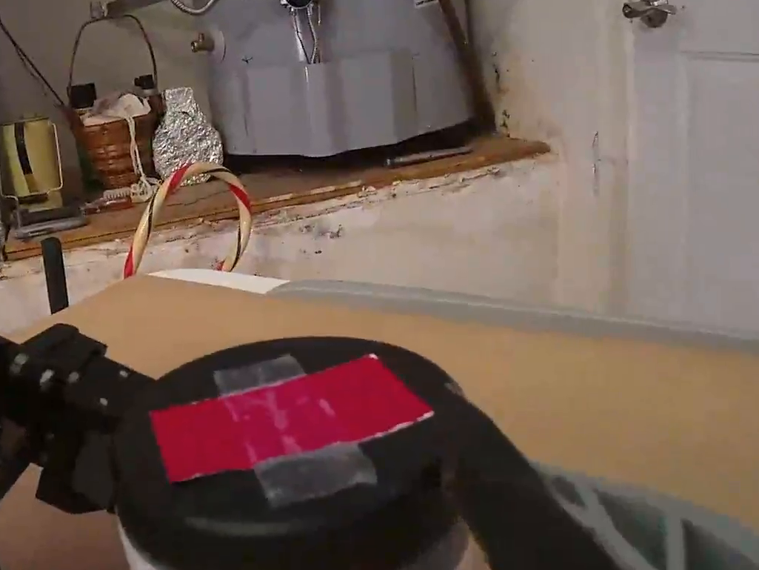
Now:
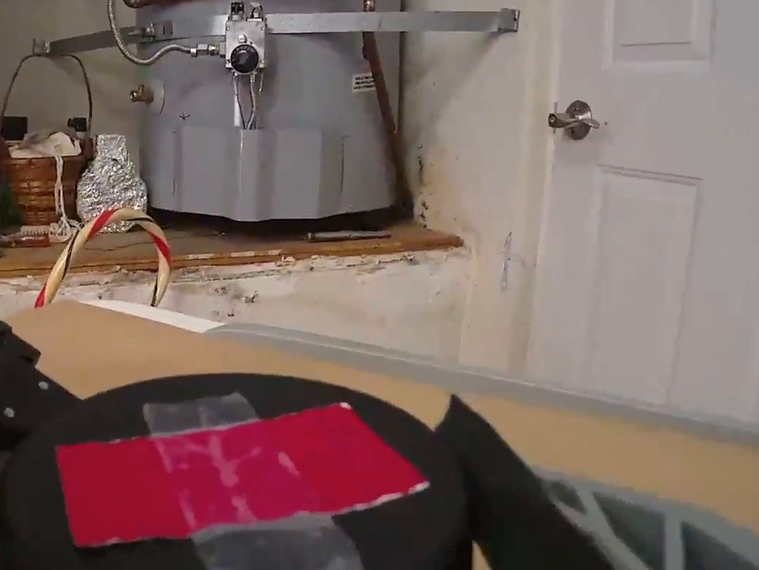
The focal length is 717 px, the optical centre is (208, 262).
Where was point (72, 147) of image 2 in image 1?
[142, 107]
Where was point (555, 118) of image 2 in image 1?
[630, 7]
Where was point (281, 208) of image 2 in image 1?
[356, 138]
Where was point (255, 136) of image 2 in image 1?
[321, 68]
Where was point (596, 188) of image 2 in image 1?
[681, 76]
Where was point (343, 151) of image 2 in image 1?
[414, 70]
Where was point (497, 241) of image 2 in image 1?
[585, 142]
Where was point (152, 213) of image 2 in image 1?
[228, 160]
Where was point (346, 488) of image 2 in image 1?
moved
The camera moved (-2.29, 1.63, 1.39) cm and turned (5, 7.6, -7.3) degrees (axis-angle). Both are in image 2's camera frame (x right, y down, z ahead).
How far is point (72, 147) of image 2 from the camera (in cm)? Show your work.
Same point in image 1: (142, 107)
Lens distortion: small
Without the rotation = (142, 107) rotated by (-5, -7.6, 7.3) degrees = (63, 156)
Parallax in x = 63 - 72 = -9 px, too small to triangulate
Estimated depth ≈ 157.3 cm
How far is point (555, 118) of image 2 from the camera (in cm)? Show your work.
Same point in image 1: (630, 7)
Lens distortion: too large to triangulate
Estimated depth ≈ 129.5 cm
